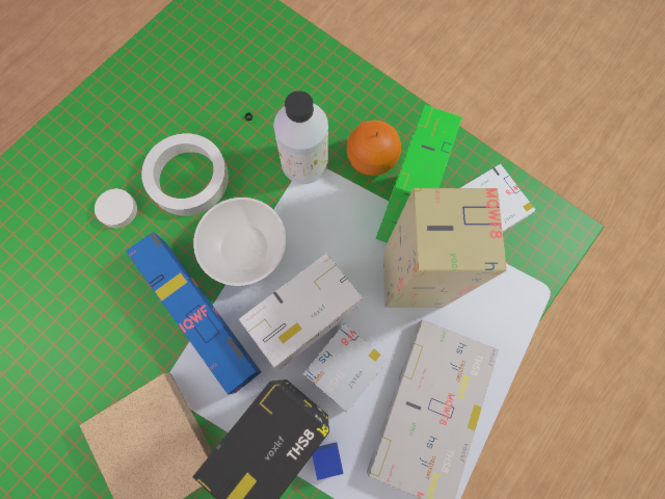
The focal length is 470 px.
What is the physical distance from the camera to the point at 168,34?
67.1 cm

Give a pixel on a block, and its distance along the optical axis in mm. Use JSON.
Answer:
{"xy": [327, 461], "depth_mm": 500}

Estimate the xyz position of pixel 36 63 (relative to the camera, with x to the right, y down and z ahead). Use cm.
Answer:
(-110.4, -69.3, 174.4)

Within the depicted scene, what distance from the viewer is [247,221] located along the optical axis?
0.592 metres

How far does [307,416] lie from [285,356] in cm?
11.1

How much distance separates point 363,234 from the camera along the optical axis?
1.959 ft

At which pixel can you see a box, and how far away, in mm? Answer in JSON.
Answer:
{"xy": [421, 162], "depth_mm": 439}

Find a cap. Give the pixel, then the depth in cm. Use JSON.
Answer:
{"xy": [115, 208], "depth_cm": 58.7}

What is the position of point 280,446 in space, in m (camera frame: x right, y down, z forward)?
(-0.041, 0.154, 0.366)

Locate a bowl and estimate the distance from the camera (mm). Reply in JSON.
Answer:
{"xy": [239, 241], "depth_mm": 588}

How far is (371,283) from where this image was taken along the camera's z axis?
22.86 inches

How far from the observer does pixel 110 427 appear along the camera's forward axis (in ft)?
1.660

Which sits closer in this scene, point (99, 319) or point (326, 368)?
point (326, 368)

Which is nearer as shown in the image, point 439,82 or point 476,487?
point 476,487

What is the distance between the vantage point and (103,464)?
19.54 inches

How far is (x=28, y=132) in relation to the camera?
0.627 m

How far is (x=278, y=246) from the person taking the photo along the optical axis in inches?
22.53

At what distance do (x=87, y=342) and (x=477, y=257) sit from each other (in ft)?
1.505

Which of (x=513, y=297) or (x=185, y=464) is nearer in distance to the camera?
(x=185, y=464)

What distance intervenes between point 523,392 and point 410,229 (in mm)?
1276

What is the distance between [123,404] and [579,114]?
1.795 metres
